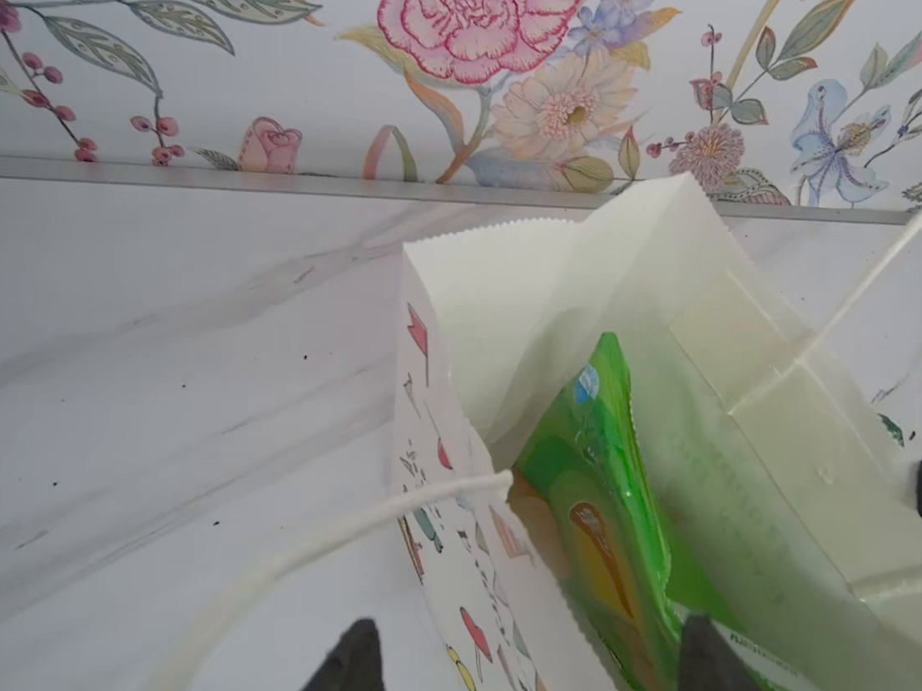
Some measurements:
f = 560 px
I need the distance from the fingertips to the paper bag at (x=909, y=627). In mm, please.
163
